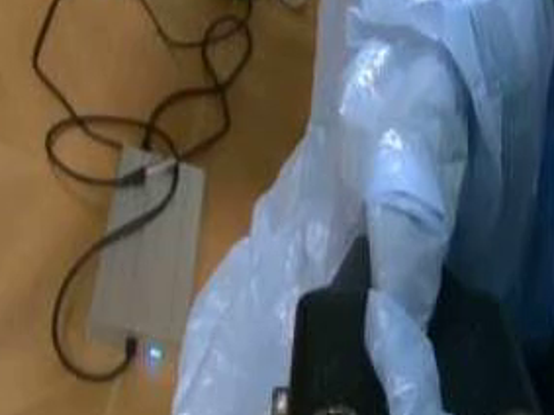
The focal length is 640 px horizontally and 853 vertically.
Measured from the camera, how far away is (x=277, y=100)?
1.224 metres

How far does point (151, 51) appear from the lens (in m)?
1.185

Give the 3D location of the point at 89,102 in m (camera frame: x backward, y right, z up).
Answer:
(-1.084, -0.305, 0.126)

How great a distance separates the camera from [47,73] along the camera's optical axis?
3.573ft

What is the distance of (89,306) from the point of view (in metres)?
0.901

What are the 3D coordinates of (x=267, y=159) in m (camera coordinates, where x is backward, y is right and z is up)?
(-1.139, -0.015, 0.062)

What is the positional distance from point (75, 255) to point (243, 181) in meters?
0.297

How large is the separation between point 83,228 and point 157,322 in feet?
0.557

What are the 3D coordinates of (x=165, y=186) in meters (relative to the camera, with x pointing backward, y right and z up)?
(-0.998, -0.169, 0.022)

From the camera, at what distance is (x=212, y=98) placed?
46.18 inches

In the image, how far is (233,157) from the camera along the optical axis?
112.2 cm

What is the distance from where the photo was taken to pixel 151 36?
1203mm

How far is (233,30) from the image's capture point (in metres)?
1.283

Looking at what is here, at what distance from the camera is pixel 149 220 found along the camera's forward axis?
0.964m
